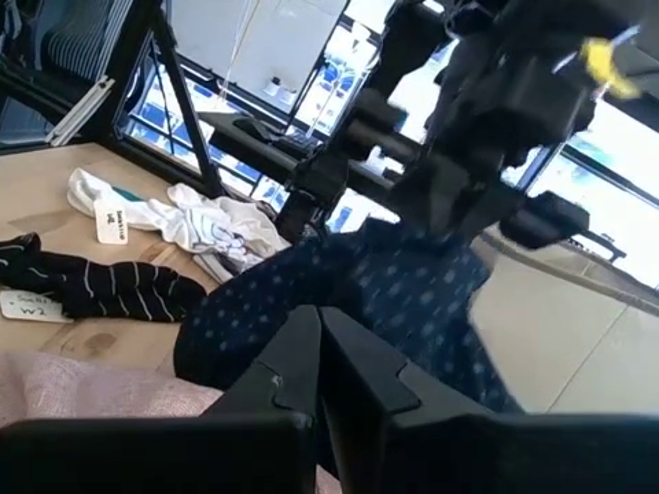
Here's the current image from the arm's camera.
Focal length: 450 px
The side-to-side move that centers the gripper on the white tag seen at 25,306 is 20.5 cm to the left.
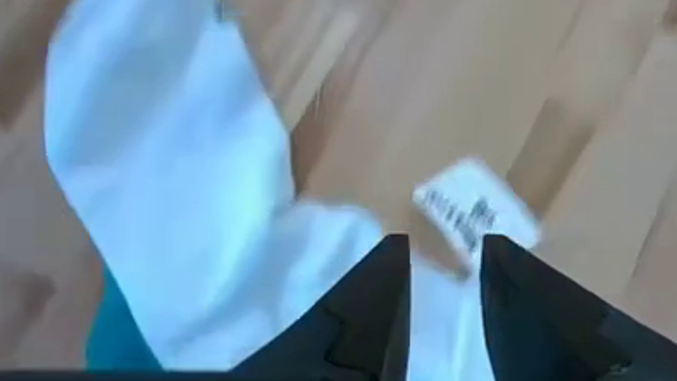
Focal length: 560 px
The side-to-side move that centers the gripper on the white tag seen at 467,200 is 1.8 cm to the right.
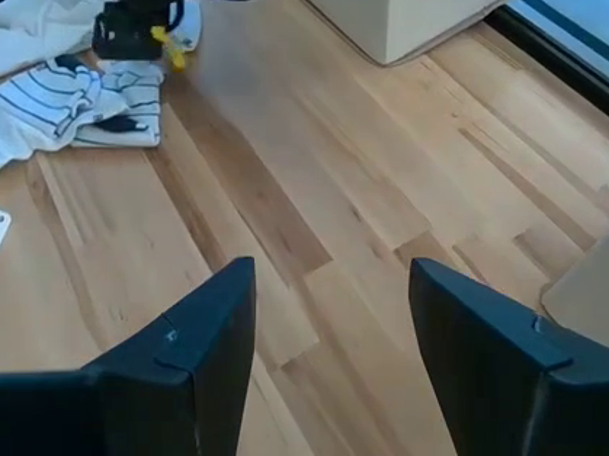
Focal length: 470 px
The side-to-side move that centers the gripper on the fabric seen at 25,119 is 26.6 cm to the left.
